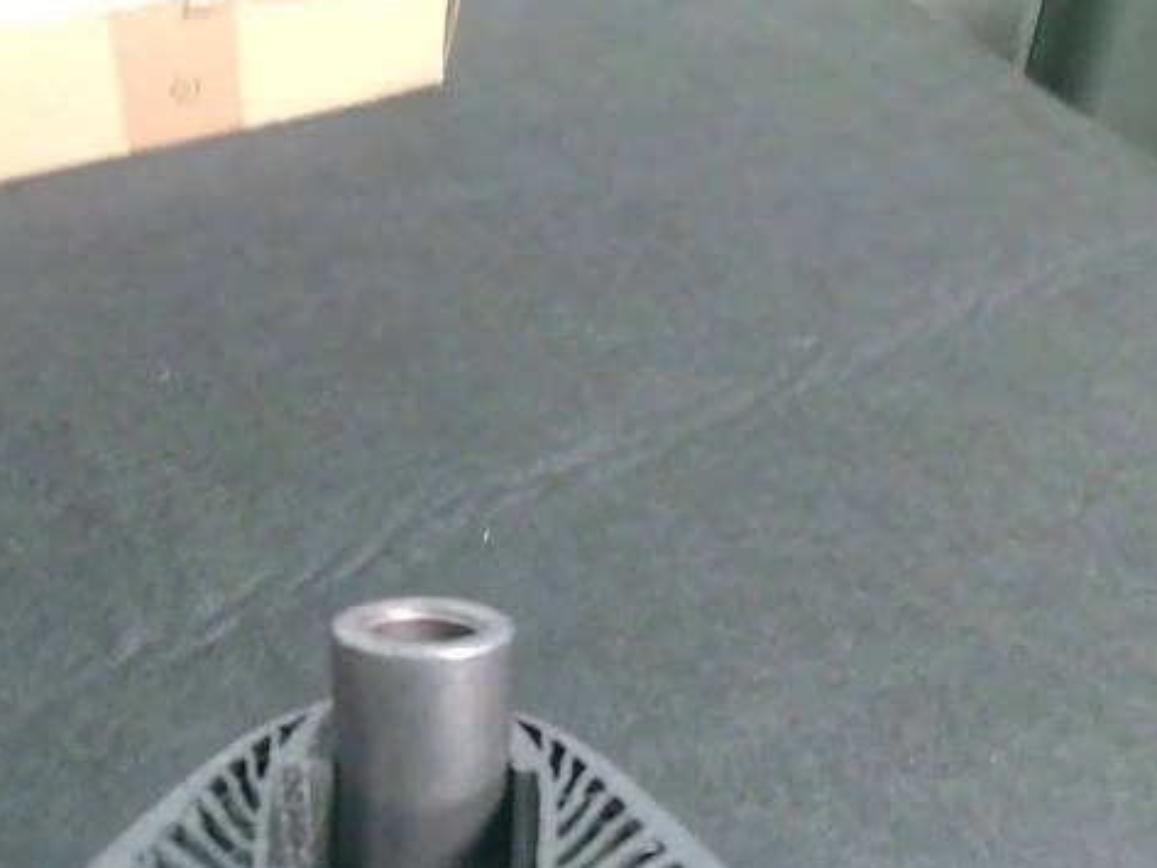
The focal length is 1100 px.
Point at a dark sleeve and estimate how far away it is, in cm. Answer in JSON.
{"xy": [419, 715], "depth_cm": 11.5}
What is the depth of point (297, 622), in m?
0.273
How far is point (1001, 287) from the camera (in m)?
0.378
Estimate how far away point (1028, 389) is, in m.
0.348
